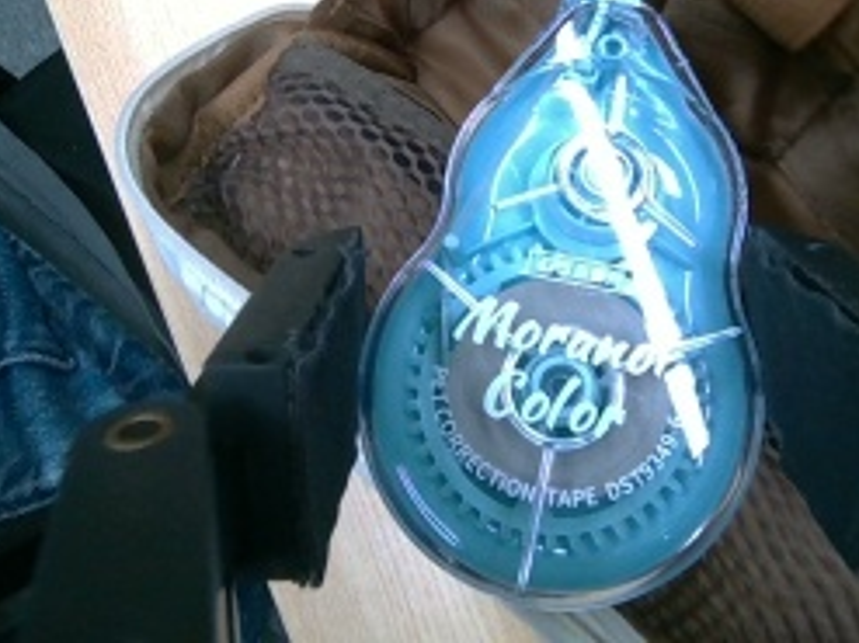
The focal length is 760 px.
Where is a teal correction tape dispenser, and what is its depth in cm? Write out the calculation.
Position in the image: (565, 391)
Opposite edges: (396, 282), (736, 258)
Apparent size = √((736 − 396)² + (282 − 258)²) = 341 px
Real size ≈ 3.9 cm
Depth = focal length × real size ÷ apparent size = 760 × 3.9 ÷ 341 = 8.7 cm
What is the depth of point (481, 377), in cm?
8.0
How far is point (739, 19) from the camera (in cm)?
13.5
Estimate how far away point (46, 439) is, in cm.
24.0
